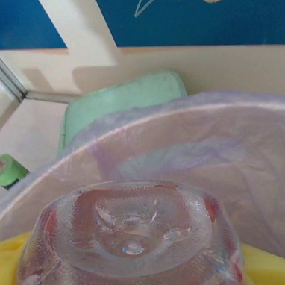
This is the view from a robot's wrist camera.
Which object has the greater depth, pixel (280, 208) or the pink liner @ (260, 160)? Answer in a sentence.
My answer is pixel (280, 208).
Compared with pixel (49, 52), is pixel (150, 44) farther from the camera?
No.
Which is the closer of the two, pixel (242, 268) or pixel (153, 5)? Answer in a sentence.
Pixel (242, 268) sits closer.
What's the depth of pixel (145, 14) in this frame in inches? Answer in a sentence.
It's 18 inches away.
